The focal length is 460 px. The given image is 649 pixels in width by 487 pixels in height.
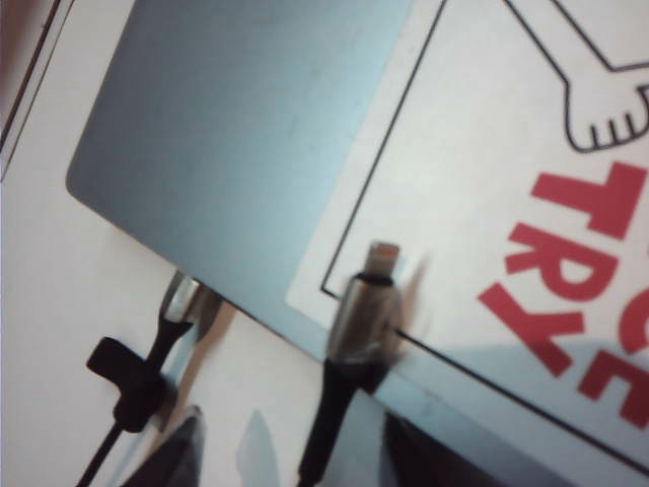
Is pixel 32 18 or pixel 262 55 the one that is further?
pixel 32 18

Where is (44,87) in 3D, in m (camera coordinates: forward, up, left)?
(0.278, 0.095, 0.174)

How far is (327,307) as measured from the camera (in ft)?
0.342

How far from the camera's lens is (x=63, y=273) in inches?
8.53

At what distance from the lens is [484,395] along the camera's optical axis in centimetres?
8.1

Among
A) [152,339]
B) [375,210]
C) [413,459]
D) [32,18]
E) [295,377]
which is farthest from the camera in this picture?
[32,18]

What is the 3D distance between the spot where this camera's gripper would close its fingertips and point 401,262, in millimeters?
42

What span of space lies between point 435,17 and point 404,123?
0.025m

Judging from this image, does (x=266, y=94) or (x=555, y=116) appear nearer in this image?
(x=555, y=116)

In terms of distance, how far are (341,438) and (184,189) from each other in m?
0.087

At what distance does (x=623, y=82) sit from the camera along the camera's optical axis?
79mm

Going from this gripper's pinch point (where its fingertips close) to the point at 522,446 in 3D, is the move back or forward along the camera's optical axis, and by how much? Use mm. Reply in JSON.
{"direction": "back", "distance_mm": 19}

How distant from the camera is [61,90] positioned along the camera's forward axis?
262 millimetres

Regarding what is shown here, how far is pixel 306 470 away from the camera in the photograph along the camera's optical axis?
0.312ft

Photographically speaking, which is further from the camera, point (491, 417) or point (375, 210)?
point (375, 210)

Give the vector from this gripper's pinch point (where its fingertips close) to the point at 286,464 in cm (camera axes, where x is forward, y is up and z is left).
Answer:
(2.9, -2.1, 0.3)

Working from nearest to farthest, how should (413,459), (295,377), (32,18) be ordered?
(413,459) < (295,377) < (32,18)

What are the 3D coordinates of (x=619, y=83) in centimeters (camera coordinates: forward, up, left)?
(8.0, 2.8, -4.9)

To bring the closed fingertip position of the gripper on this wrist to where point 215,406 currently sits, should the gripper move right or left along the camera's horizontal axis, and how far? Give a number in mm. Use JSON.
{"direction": "left", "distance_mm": 27}

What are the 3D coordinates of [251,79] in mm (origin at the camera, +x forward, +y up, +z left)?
(137, 49, 24)

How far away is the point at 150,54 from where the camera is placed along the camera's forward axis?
6.82 inches

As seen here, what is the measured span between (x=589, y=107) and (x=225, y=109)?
9.9 cm

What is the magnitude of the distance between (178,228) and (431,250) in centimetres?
8.3

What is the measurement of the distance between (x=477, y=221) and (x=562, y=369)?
0.030 m

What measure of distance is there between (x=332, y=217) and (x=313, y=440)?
0.049m

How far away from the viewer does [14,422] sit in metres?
0.215

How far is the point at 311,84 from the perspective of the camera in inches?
4.80
